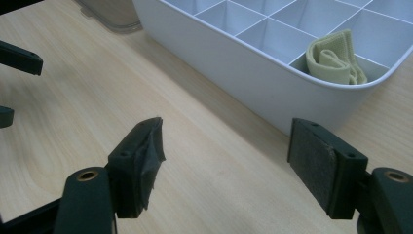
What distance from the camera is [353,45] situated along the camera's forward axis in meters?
0.24

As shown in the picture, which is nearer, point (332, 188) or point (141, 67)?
point (332, 188)

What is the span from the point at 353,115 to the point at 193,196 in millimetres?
175

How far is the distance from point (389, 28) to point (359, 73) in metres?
0.09

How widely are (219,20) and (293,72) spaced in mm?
163

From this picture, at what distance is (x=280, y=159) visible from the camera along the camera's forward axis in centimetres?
18.6

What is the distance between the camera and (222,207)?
166 mm

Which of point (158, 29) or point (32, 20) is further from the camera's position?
point (32, 20)

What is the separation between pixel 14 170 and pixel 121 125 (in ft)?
0.33

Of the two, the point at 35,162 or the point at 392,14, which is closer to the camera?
the point at 35,162

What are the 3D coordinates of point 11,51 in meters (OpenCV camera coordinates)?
(-0.198, -0.067, 0.214)

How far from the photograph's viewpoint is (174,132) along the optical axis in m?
0.21

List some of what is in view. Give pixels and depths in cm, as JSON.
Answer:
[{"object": "strap", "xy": [335, 62], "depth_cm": 16.3}]

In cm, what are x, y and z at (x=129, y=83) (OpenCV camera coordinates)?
(-9.4, -4.1, 25.9)

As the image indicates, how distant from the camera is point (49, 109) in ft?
0.79

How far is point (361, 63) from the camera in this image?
7.29 inches

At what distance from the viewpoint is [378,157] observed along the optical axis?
0.18m

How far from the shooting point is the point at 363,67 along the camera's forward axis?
0.608 feet
